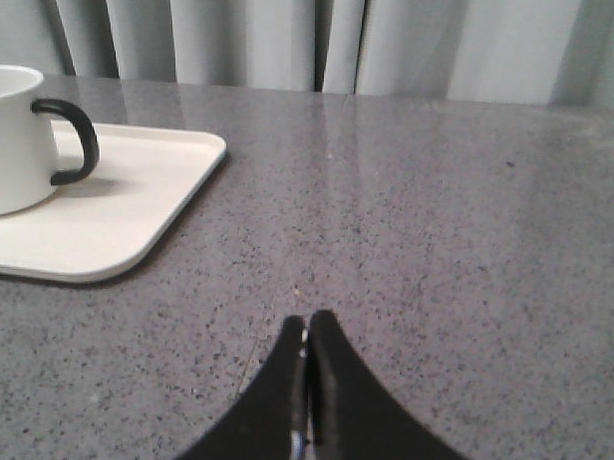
Of the surface at (375, 412) and the surface at (106, 147), which lies nearer to the camera? the surface at (375, 412)
Can you tell if the surface at (102, 409) is closer to the camera than the surface at (182, 290)? Reply YES or NO. YES
Taking the surface at (246, 444) as the closer one, how much farther is the surface at (118, 336), in millimeters? approximately 191 mm
Roughly how far is the surface at (118, 336) from the surface at (182, 290) in the actual scene, in millimeters? approximately 45 mm
Compute the depth of the surface at (593, 9) in camera coordinates. In millimeters, please. approximately 542 mm
Find the distance between the surface at (102, 409) and the surface at (246, 444). In millimeters, please. approximately 181 mm
how far is the surface at (106, 147) from the surface at (375, 412) in real life
In millimeters, please. approximately 443 mm
